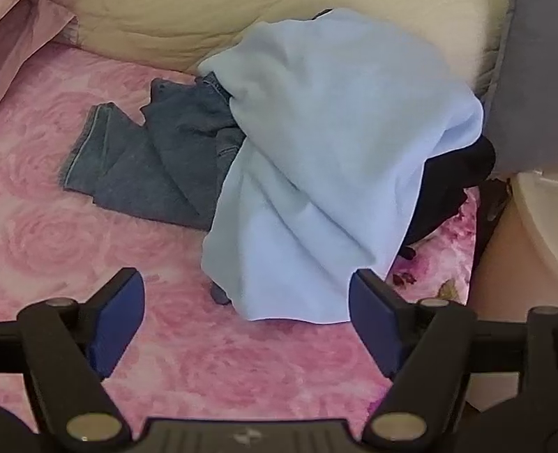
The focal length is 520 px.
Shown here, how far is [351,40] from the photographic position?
23.79 inches

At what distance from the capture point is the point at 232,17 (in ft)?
2.398

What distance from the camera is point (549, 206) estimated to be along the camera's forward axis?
0.708 meters

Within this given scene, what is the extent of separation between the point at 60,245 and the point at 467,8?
0.640 m

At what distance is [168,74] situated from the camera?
32.05 inches

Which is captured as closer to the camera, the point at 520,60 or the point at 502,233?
the point at 520,60

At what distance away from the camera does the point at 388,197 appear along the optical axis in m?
0.506

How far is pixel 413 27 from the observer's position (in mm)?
680

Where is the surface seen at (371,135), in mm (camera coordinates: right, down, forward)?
(94, -91, 521)

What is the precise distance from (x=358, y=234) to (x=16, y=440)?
0.467 metres

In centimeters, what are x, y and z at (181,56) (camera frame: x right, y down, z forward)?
(-15.3, -26.8, 78.9)

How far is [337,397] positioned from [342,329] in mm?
81

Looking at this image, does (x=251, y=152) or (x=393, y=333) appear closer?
(x=393, y=333)

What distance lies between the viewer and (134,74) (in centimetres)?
81.6

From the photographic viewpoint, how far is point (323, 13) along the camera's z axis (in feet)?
2.093

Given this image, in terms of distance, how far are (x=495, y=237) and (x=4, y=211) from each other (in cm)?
78.6

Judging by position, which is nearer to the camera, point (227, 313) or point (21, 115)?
point (227, 313)

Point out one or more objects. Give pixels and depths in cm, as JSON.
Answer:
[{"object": "black garment", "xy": [453, 175], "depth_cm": 62.7}, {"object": "light blue garment", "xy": [327, 154], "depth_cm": 51.6}]
